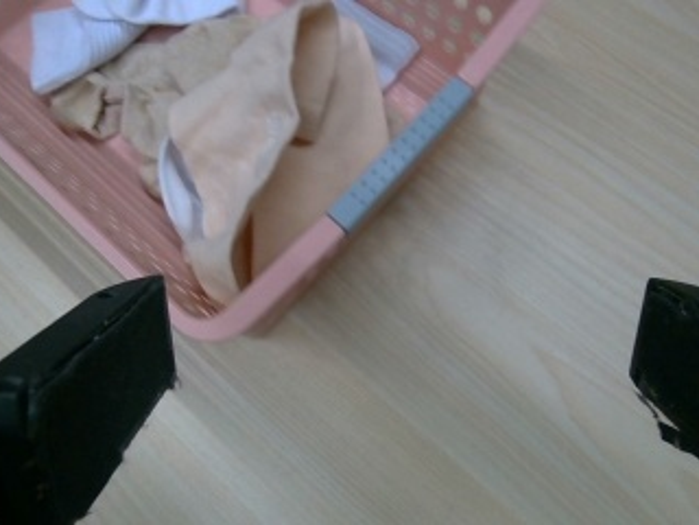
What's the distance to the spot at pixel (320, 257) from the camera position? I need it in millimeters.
The spot at pixel (320, 257) sits about 174 mm away.
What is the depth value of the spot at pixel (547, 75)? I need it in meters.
I'd say 0.283 m.
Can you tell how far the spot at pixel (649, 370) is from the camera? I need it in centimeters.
Its depth is about 8.3 cm.
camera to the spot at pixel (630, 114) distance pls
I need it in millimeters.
I'd say 273 mm.
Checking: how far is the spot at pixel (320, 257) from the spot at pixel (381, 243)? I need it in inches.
Close to 3.5 in.
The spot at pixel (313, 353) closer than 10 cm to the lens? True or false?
false
